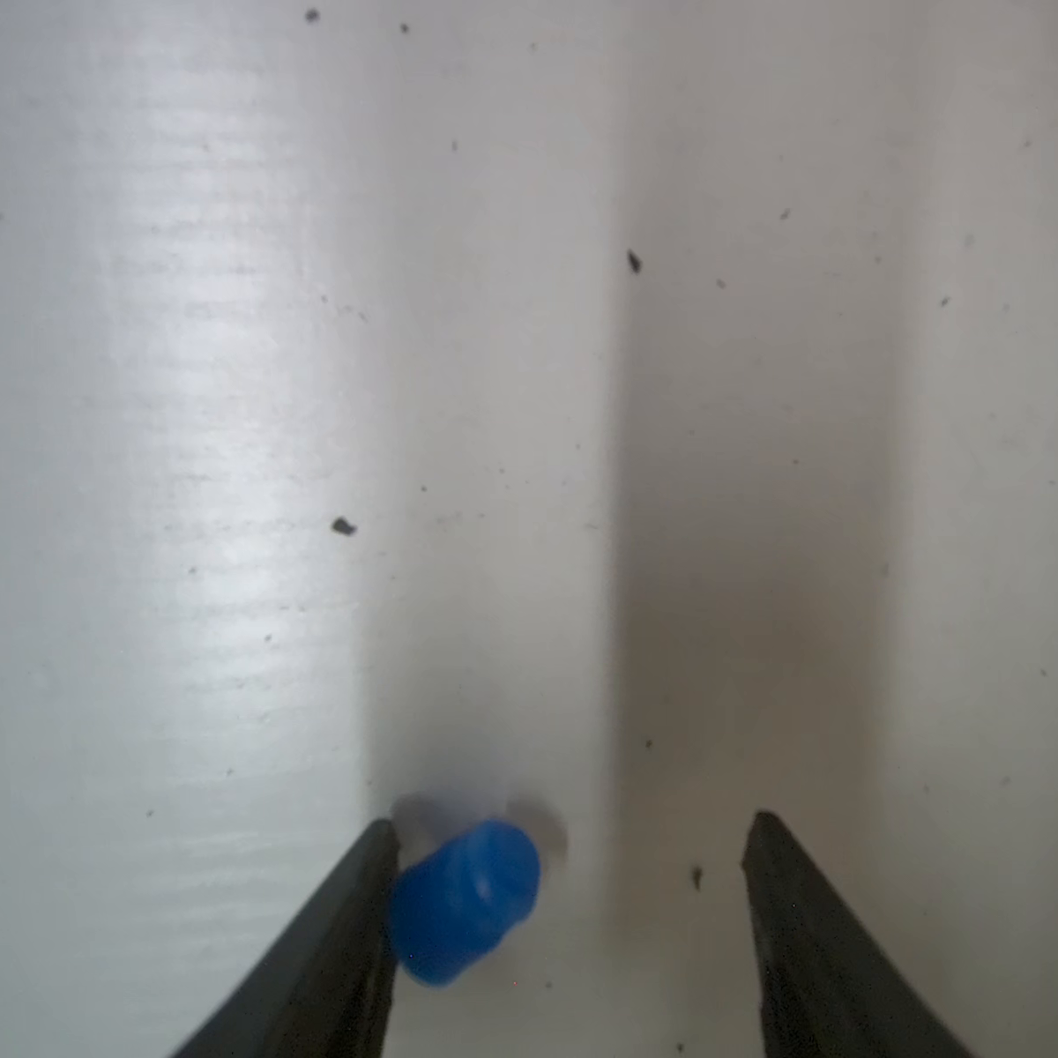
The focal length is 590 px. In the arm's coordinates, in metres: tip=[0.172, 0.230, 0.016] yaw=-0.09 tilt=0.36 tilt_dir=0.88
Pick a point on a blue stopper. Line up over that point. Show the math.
Blue stopper: pixel (467, 894)
Where the gripper would land: (550, 806)
Offset right in the picture ≈ -0.016 m
Offset up in the picture ≈ 0.000 m
Picture right, in the arm's axes = (cos(yaw), sin(yaw)) = (cos(-0.09), sin(-0.09)) = (0.996, -0.090)
Picture up, in the arm's axes = (-sin(yaw), cos(yaw)) = (0.090, 0.996)
Move = offset right × picture right + offset up × picture up = -0.016 × (0.996, -0.090) + 0.000 × (0.090, 0.996) = (-0.016, 0.001) m
Target = tip + move = (0.172, 0.230) + (-0.016, 0.001) = (0.156, 0.231) m
Distance to move = √((-0.016)² + 0.001²) = 0.016 m
Lined up to begin with (within 0.02 m)? 0.016 < 0.02, so yes
